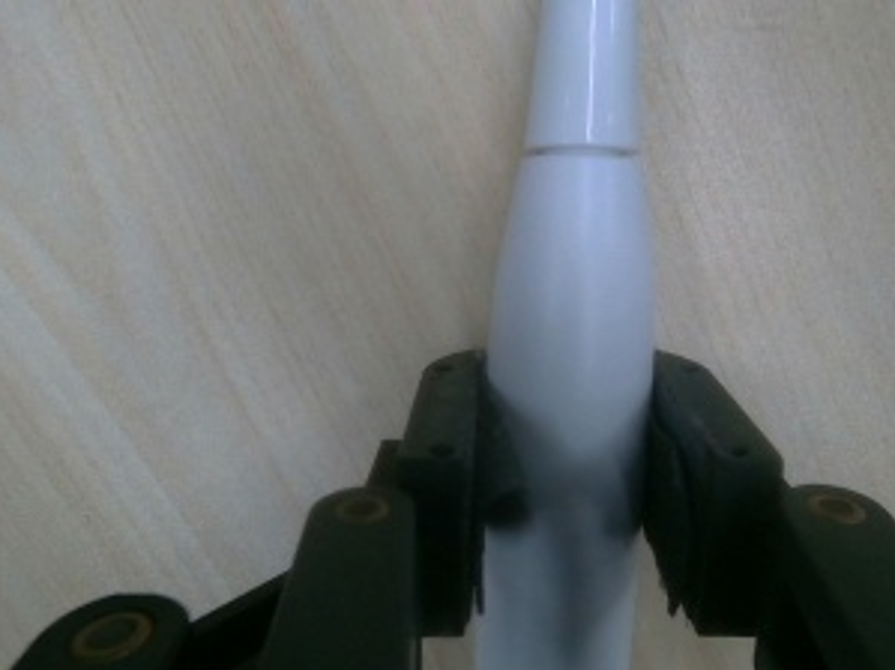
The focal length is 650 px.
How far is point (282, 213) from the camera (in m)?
0.10
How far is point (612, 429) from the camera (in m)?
0.08
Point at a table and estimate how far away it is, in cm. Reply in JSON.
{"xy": [166, 225], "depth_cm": 10.6}
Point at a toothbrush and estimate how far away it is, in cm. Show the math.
Pixel: (573, 282)
Edges: (488, 356), (649, 362)
Span in pixels = sqrt((649 - 488)^2 + (362 - 356)^2) = 161 px
Actual span ≈ 2.1 cm
Distance = focal length * actual span / span in pixels = 650 * 2.1 / 161 = 8.5 cm
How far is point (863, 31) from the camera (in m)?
0.10
